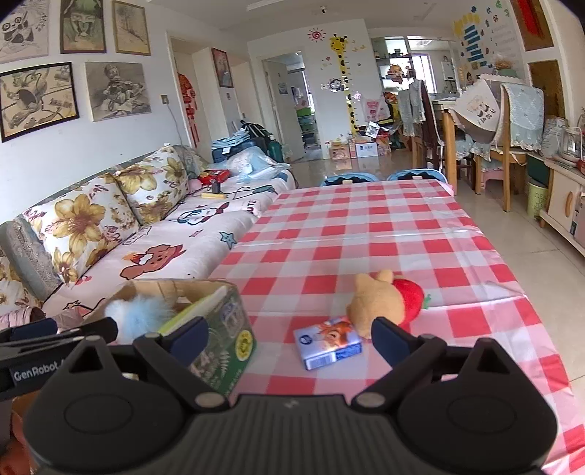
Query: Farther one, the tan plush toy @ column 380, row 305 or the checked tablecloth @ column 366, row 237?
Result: the checked tablecloth
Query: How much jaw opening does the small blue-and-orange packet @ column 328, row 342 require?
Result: ~7.0 cm
